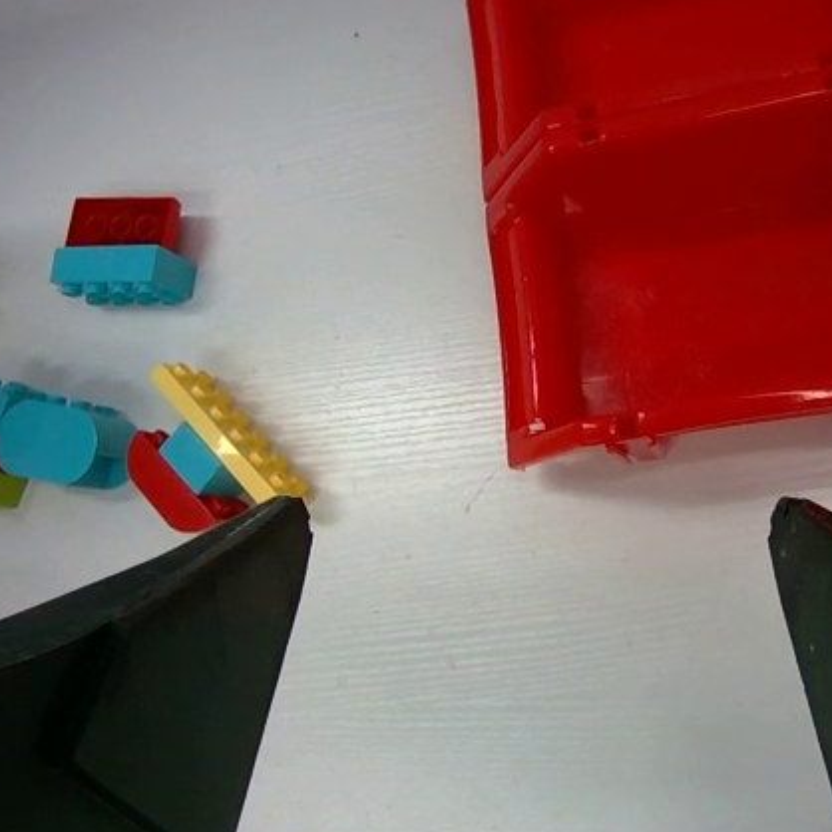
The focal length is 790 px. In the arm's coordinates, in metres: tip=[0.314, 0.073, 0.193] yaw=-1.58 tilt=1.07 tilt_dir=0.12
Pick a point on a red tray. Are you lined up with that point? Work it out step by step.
Red tray: at (498, 229)
Spot straight below the gripper: (647, 543)
Gap right in the image ≈ -0.054 m
Gap up in the image ≈ 0.131 m
Image right, in the arm's axes = (cos(yaw), sin(yaw)) = (cos(-1.58), sin(-1.58)) = (-0.009, -1.000)
Image up, in the arm's axes = (-sin(yaw), cos(yaw)) = (1.000, -0.009)
Move = gap right * image right + gap up * image up = -0.054 * (-0.009, -1.000) + 0.131 * (1.000, -0.009) = (0.131, 0.053) m
New position = tip + move = (0.314, 0.073) + (0.131, 0.053) = (0.445, 0.126) m
Distance to move = sqrt(0.131^2 + 0.053^2) = 0.141 m
Lined up (within 0.02 m)? 0.141 >= 0.02, so no
